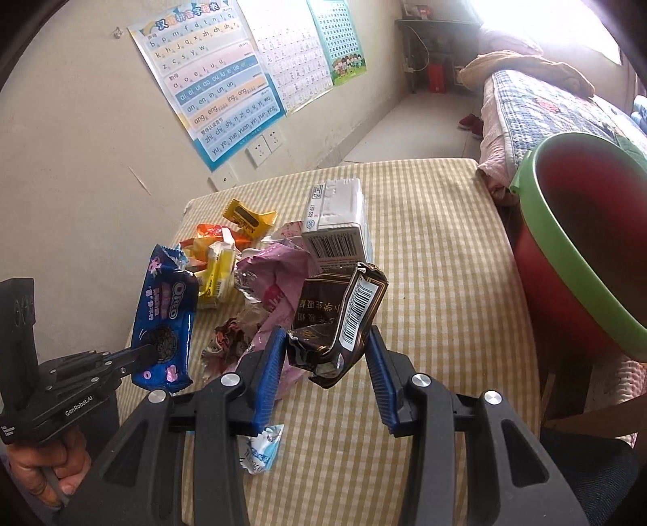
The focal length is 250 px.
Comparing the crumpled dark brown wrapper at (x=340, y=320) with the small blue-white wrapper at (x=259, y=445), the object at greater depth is the small blue-white wrapper.
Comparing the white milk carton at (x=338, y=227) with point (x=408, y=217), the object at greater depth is point (x=408, y=217).
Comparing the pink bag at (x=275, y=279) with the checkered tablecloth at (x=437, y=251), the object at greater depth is the checkered tablecloth.
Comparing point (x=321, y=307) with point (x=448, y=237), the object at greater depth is point (x=448, y=237).
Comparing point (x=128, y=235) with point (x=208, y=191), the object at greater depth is point (x=208, y=191).
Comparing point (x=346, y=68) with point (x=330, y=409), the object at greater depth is point (x=346, y=68).
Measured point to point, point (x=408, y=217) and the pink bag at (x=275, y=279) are 7.0 inches apart.
